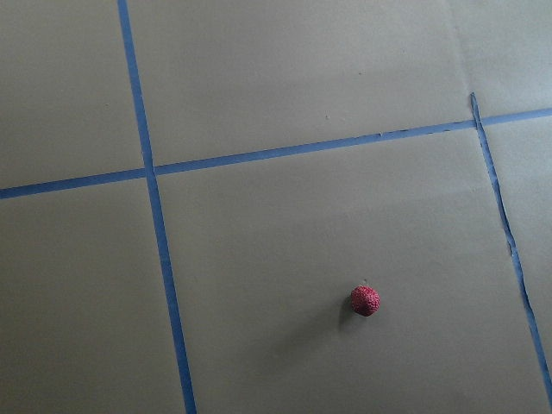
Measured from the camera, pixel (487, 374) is 45.0 centimeters away.
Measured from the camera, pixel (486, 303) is 46.3 centimeters away.
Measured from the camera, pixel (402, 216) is 46.2 centimeters away.
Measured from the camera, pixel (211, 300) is 41.0 centimeters away.
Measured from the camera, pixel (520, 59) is 52.8 centimeters away.
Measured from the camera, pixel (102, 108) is 42.0 centimeters away.
